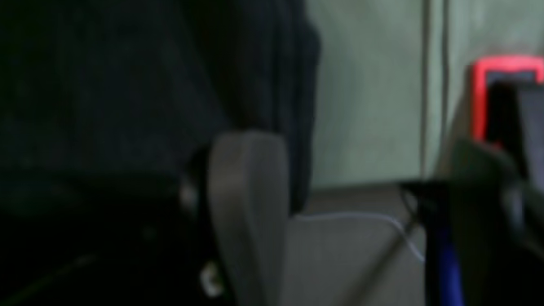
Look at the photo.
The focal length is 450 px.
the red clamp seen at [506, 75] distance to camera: 16.2 cm
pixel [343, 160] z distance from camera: 18.3 cm
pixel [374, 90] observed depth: 17.7 cm
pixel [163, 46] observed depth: 17.7 cm
